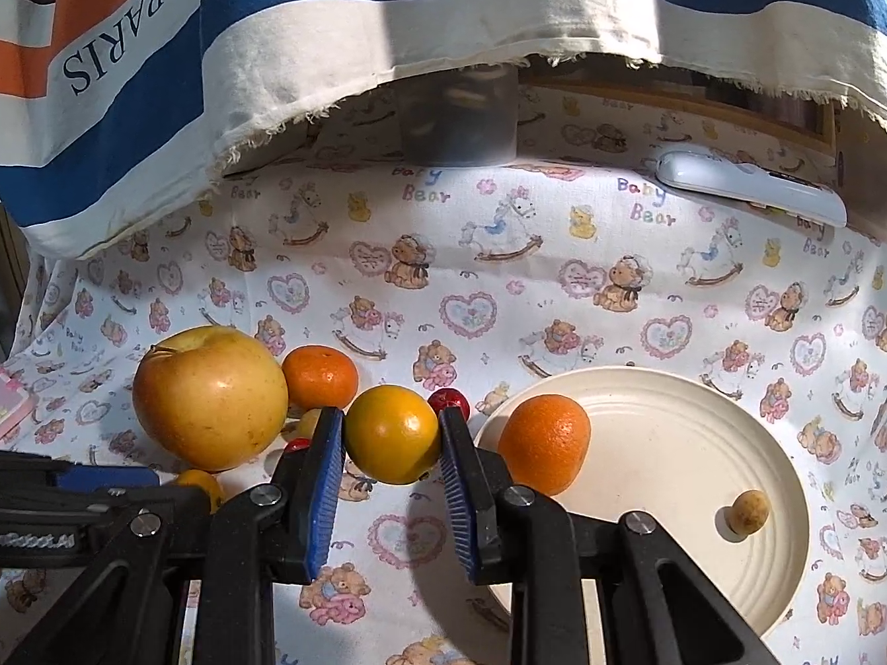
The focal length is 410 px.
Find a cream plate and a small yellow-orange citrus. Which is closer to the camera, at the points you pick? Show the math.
Cream plate: pixel (689, 450), depth: about 17.8 cm
Small yellow-orange citrus: pixel (392, 443), depth: about 10.5 cm
Depths: 10.5 < 17.8
Answer: small yellow-orange citrus
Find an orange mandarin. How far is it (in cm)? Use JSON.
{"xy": [544, 443], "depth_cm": 16.2}
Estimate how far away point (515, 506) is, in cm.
7.3
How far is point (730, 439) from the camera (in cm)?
17.2
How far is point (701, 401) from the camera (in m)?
0.20
